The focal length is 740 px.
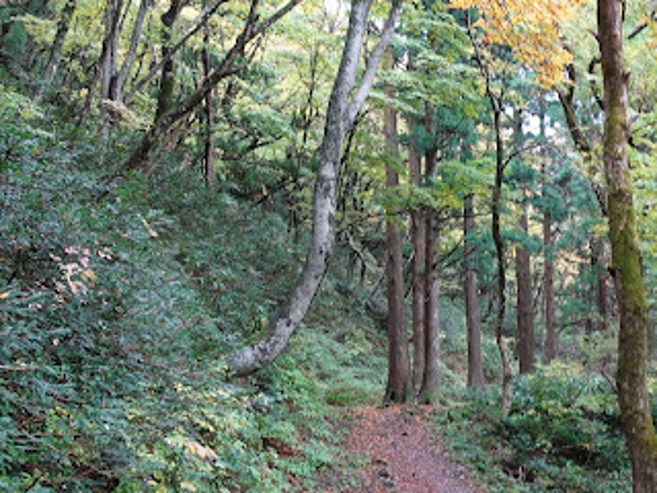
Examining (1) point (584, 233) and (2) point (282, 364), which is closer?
(2) point (282, 364)

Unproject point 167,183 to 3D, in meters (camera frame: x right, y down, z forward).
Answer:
(-2.52, -0.95, 12.23)

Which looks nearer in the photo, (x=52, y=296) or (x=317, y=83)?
(x=52, y=296)

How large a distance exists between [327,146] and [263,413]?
518cm

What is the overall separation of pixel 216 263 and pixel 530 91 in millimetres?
11321

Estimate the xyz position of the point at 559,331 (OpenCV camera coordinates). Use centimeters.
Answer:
(1087, 398, 3352)

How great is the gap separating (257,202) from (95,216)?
14.7 m

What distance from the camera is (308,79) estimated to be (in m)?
19.9

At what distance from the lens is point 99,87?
38.0ft

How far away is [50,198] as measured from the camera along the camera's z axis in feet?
17.5

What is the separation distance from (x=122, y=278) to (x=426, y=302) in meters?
13.0

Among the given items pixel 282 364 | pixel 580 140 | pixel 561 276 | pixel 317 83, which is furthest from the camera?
pixel 561 276

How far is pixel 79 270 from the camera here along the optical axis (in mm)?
4909

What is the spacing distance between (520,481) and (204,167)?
9.24m

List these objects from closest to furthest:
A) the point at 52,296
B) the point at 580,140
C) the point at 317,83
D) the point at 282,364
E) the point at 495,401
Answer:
the point at 52,296 < the point at 580,140 < the point at 282,364 < the point at 495,401 < the point at 317,83

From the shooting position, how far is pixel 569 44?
1317cm

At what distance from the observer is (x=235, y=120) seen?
18.6m

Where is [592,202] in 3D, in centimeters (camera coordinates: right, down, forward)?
(830, -138, 2273)

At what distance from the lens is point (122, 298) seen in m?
5.09

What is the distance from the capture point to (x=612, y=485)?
12544 millimetres

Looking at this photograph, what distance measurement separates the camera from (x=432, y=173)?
18.6m

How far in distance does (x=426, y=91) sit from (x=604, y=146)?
27.2 feet
